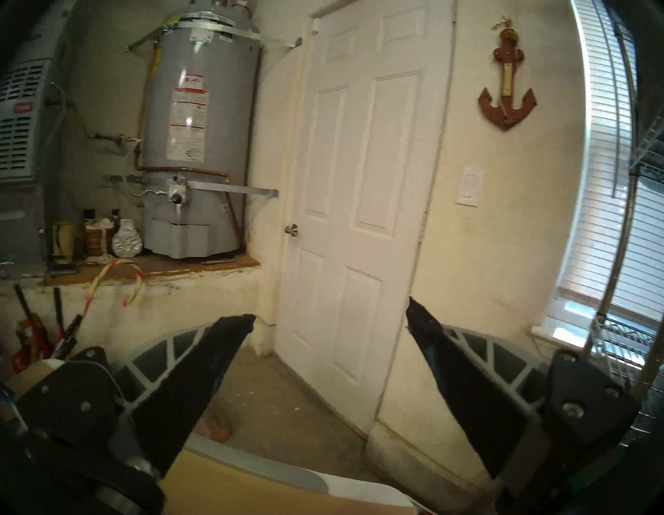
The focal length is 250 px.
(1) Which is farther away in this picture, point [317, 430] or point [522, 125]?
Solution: point [317, 430]
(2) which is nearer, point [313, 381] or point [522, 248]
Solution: point [522, 248]
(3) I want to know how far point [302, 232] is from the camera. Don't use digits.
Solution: one hundred thirty-nine centimetres
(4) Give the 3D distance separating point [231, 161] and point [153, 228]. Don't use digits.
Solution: fifty-nine centimetres
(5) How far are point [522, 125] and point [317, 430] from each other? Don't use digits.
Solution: one hundred forty-seven centimetres
